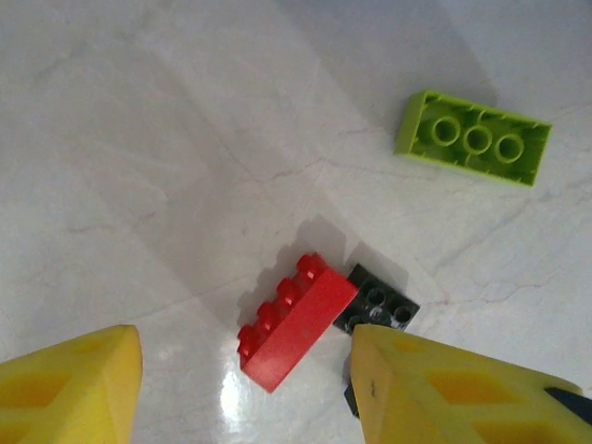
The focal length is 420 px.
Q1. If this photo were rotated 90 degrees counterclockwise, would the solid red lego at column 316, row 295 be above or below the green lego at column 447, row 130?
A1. Below.

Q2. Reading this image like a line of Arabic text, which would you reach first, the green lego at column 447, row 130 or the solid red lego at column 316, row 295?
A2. The green lego.

